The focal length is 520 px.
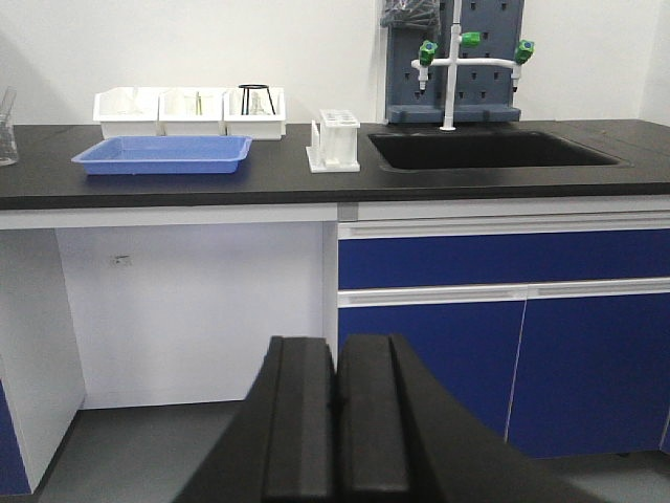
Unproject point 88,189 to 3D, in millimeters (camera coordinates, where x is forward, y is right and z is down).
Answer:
(921, -438, -82)

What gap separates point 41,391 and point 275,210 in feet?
2.446

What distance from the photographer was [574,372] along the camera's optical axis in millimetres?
1133

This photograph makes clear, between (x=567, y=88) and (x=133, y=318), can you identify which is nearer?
(x=133, y=318)

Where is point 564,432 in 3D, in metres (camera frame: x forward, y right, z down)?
(1.188, 0.522, 0.448)

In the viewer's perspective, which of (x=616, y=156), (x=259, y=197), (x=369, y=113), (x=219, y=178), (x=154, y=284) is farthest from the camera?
(x=369, y=113)

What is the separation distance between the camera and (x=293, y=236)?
134.9cm

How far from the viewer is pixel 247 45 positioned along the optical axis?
1517mm

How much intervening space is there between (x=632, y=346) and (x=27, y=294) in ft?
4.328

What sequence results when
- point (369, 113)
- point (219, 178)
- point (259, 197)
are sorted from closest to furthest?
point (259, 197)
point (219, 178)
point (369, 113)

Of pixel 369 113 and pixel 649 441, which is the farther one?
pixel 369 113

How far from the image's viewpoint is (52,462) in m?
1.312

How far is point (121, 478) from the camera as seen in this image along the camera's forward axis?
1272 millimetres

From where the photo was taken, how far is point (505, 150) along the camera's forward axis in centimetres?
146.7

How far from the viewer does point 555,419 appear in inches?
46.21

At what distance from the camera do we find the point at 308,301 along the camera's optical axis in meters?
1.417

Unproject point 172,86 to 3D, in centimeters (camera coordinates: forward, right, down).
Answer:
(154.0, -48.4, -44.3)

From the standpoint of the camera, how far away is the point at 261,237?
1.343 meters

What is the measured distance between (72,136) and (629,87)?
5.442 ft

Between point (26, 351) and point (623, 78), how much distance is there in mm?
1820

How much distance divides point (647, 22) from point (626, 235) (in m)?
0.932

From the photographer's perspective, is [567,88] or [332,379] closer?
[332,379]

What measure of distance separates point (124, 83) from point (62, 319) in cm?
69.6
